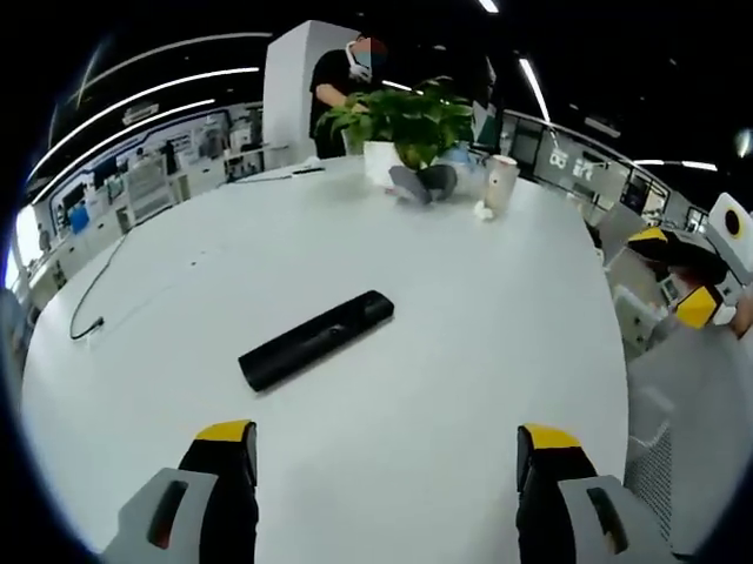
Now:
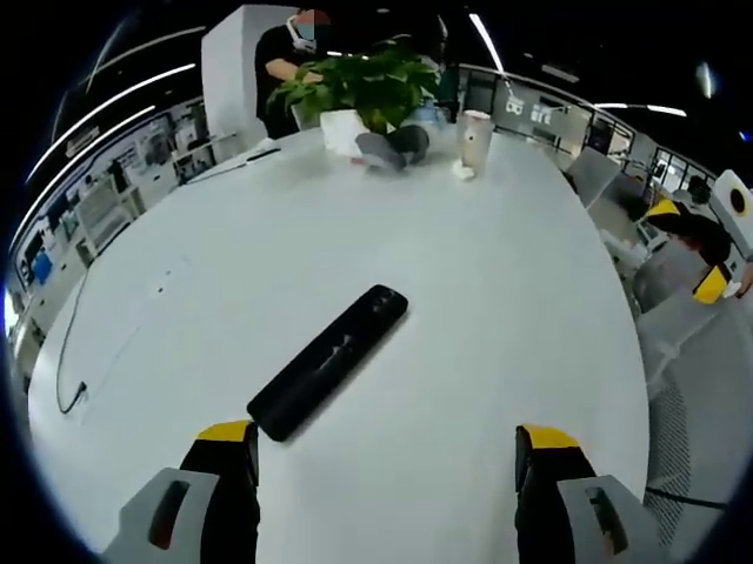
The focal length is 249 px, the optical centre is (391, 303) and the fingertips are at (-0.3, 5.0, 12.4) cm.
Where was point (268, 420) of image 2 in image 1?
[252, 376]
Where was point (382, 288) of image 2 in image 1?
[376, 293]
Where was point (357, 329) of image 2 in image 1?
[347, 321]
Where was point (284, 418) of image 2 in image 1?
[265, 378]
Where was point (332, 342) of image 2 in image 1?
[322, 326]
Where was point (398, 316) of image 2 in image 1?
[383, 318]
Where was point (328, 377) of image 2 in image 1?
[311, 352]
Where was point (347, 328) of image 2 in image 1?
[339, 319]
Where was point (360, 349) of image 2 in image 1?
[343, 336]
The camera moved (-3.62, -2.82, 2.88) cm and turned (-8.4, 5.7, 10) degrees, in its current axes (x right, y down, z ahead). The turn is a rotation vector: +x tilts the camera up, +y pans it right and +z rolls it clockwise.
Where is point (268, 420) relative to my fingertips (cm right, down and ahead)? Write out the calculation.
Match in image 1: (252, 376)
Lens distortion: too large to triangulate
Depth ~ 13.8 cm
Right of the camera ~ -8.1 cm
Down from the camera ~ 7.7 cm
Offset = (right, down, depth) - fingertips = (-8.1, 7.7, 13.8) - (-0.3, 5.0, 12.4) = (-7.8, 2.7, 1.4) cm
Would closing now pinch that exact spot? no
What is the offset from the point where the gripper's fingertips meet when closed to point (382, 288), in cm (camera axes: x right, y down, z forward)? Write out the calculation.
Match in image 1: (376, 293)
Lens distortion: small
Corrected for the turn = (376, 293) rotated by (8.4, -5.7, -10) degrees = (346, 261)
Disparity in x = 346 - 382 = -36 px
Pixels from centre = 346 - 391 = -45 px
Depth = (focal length * move right - pixels from centre * move ahead) / disparity = (249 * (-3.62) - (-45) * 2.88) / (-36) = (-901.38 - (-129.6)) / (-36) = -771.78 / (-36) = 21.4 cm
Right of the camera = (x - centre x) * depth / focal length = (382 - 391) * 21.4 / 249 = -0.8 cm
Down from the camera = (y - centre y) * depth / focal length = (288 - 303) * 21.4 / 249 = -1.3 cm
Offset = (right, down, depth) - fingertips = (-0.8, -1.3, 21.4) - (-0.3, 5.0, 12.4) = (-0.5, -6.3, 9.0) cm
Would closing now pinch that exact spot? no
